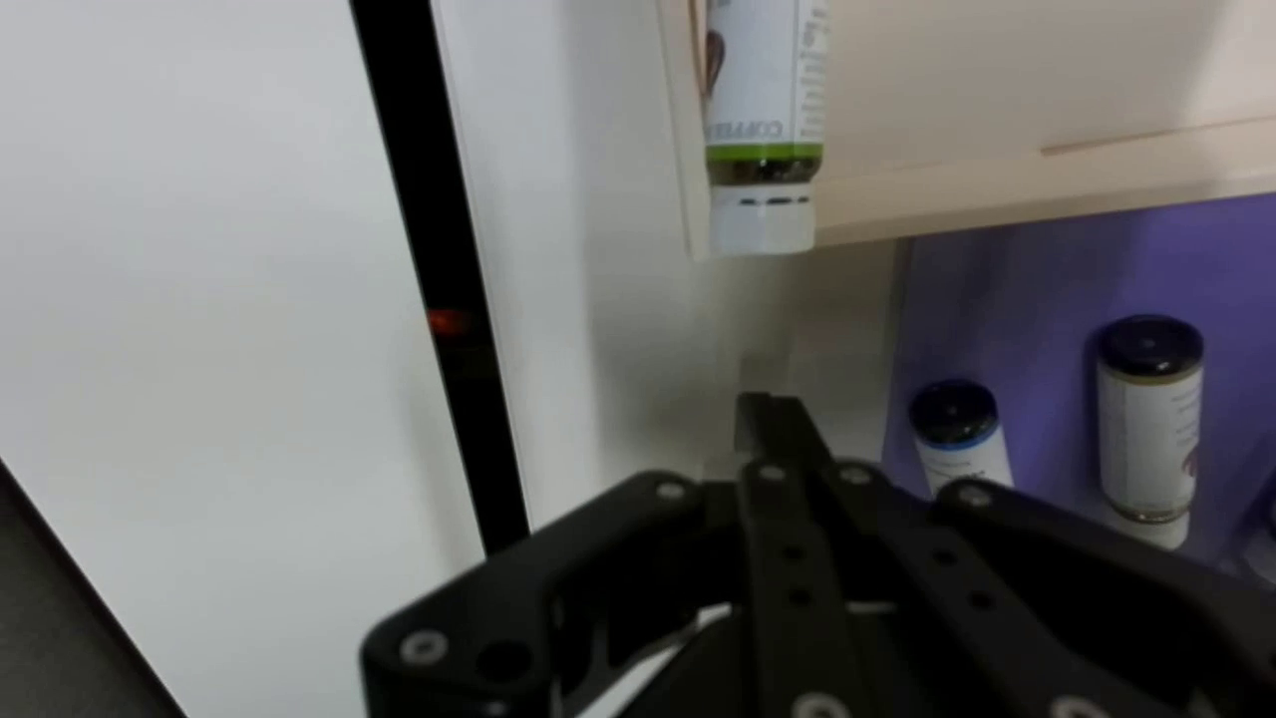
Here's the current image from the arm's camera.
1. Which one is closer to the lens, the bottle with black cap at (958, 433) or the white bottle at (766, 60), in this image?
The white bottle
